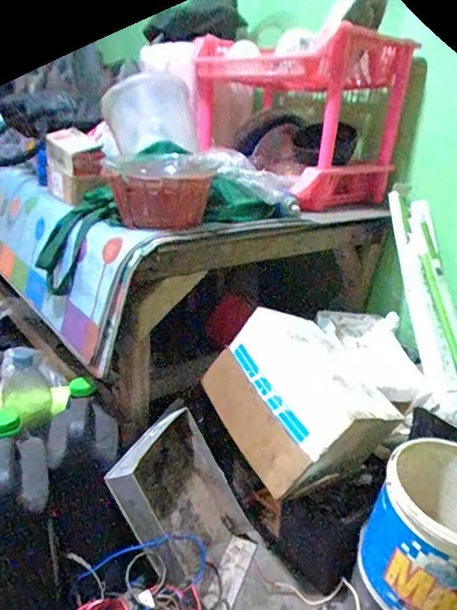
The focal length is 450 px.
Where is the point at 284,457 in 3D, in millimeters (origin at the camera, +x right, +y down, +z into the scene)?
(90, 245, 732)

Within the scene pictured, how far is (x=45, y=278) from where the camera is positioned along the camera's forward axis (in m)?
0.886

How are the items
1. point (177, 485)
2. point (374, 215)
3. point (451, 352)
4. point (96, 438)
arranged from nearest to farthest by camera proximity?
point (96, 438), point (177, 485), point (451, 352), point (374, 215)

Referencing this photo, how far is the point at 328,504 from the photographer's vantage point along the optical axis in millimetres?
822

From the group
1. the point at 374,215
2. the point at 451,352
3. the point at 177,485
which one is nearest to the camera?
the point at 177,485

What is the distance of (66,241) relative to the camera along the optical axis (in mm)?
839

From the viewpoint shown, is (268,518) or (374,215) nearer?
(268,518)

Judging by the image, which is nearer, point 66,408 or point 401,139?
point 66,408

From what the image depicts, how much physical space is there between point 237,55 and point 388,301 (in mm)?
695

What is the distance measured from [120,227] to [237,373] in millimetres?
326

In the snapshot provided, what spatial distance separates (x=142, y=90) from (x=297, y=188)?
0.419 m

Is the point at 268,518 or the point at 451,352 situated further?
the point at 451,352

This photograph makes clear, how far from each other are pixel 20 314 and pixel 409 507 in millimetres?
1143

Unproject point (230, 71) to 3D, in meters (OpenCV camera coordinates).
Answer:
(0.004, -0.554, 1.080)

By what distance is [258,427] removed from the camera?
739 mm

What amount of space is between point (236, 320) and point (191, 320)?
134 millimetres

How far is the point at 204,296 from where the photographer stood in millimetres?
870

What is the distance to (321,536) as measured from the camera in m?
0.830

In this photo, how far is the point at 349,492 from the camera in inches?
32.48

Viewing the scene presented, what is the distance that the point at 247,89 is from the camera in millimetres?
1169

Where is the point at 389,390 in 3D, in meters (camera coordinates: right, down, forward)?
(0.323, 0.172, 0.912)

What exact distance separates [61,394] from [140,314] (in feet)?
0.826

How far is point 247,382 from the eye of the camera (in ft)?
2.527
